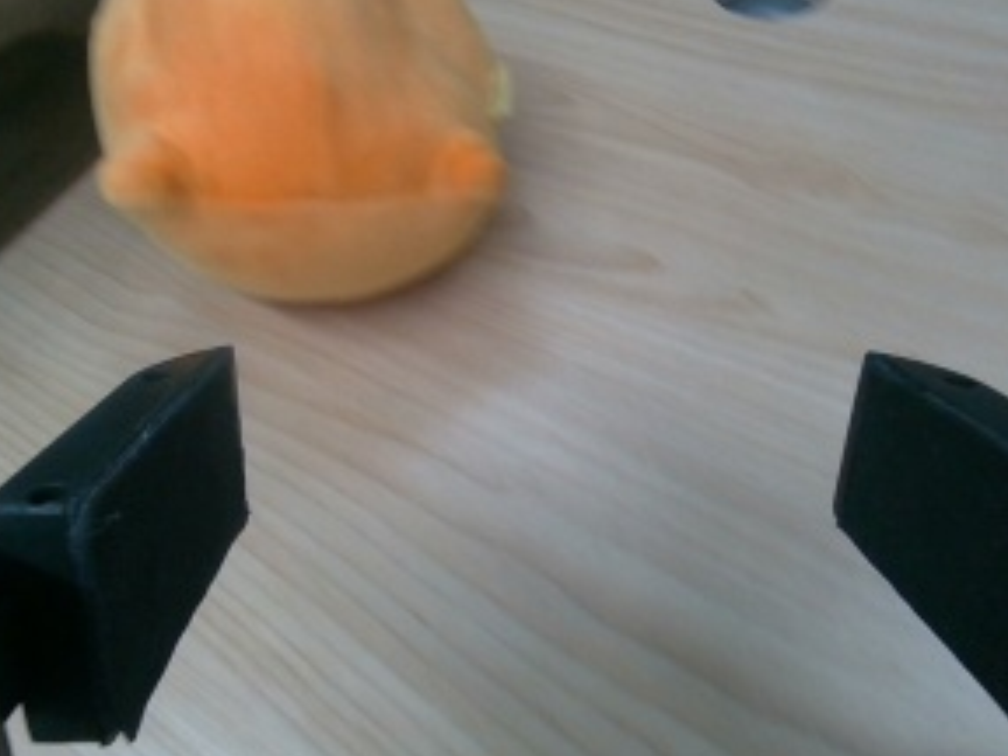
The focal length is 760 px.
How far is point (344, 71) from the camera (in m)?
0.20
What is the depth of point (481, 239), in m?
0.27
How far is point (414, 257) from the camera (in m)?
0.23
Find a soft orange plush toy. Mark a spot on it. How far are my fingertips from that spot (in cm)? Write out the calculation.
Where the fingertips would meet: pixel (523, 414), depth ≈ 11.2 cm
Soft orange plush toy: pixel (299, 75), depth ≈ 19.5 cm
Forward = object depth − fingertip depth = 19.5 − 11.2 = 8.3 cm
Right of the fingertips ≈ -5.1 cm
Down from the fingertips ≈ -8.1 cm
Total distance = √(forward² + right² + down²) = √(8.3² + (-5.1)² + (-8.1)²) = 12.7 cm
